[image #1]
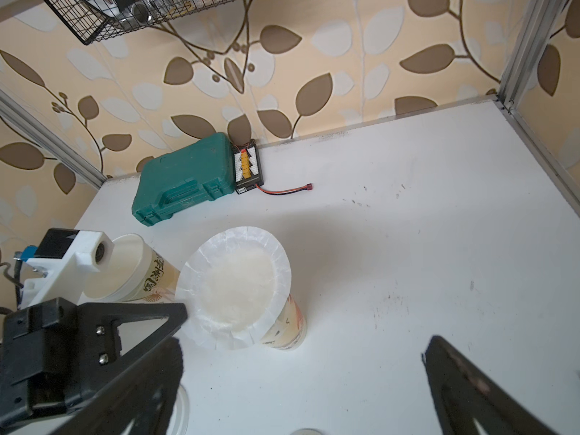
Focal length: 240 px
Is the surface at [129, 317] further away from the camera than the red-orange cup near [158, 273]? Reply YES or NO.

NO.

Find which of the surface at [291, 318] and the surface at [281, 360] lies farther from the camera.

The surface at [281, 360].

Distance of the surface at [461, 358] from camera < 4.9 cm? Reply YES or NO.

NO.

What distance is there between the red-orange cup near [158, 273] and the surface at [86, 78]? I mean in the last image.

55.1 cm.

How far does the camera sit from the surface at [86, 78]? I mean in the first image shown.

60.1 cm.

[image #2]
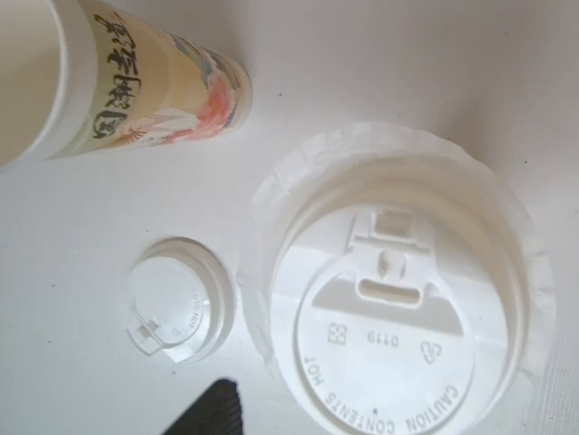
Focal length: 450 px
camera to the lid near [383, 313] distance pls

15.6 cm.

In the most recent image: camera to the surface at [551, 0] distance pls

26.4 cm.

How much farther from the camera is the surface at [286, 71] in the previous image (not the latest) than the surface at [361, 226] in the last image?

39.3 cm.

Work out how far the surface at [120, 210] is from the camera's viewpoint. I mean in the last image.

41.5 cm.

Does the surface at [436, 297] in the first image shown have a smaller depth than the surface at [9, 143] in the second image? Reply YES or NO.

NO.

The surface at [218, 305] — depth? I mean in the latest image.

39.2 cm.

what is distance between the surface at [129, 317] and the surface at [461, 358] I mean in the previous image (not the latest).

26.3 cm.

